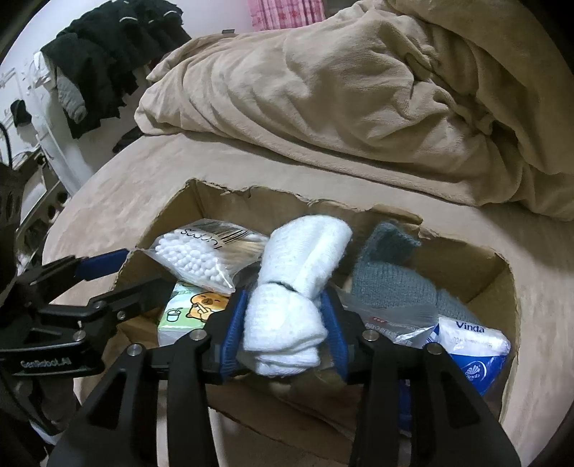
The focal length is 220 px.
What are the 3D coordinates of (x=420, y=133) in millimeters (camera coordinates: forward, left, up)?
(188, -148, 110)

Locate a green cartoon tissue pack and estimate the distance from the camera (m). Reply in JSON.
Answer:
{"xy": [189, 312], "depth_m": 0.111}

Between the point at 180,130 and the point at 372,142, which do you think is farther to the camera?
the point at 180,130

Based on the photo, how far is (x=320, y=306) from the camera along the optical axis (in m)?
0.10

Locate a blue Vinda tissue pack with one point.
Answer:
(473, 352)

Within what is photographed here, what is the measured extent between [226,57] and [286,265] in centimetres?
41.8

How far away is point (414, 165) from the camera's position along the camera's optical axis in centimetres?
21.8

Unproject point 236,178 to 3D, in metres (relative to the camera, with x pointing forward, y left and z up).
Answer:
(0.284, 0.063, 0.076)

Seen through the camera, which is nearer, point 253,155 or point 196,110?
point 253,155

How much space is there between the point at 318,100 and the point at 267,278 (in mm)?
214

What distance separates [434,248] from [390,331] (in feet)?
0.20

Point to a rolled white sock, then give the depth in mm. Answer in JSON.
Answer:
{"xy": [297, 283], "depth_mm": 98}

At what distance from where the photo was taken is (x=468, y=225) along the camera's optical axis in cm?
18.3

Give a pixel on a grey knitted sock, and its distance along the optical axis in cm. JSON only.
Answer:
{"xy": [387, 280], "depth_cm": 11.8}

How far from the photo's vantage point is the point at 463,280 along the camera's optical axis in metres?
0.12

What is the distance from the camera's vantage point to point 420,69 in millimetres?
163

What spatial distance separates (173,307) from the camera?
0.12 m

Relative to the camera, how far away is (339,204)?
13.1 centimetres

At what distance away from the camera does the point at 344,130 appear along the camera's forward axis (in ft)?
0.76

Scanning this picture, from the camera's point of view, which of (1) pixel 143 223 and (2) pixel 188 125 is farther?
(2) pixel 188 125

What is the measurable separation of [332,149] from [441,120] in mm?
144
